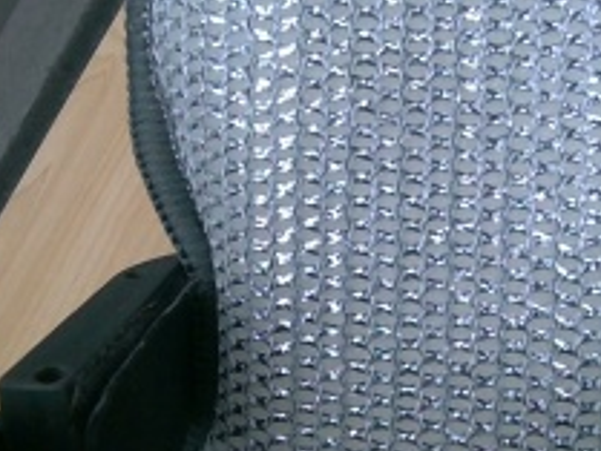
The photo places the point at column 504, row 165 at a depth of 0.08 meters.
In this image, the depth of the point at column 205, row 239 is roughly 0.09 meters.
Between the point at column 205, row 239 and the point at column 369, row 259, the distance is 0.02 meters.
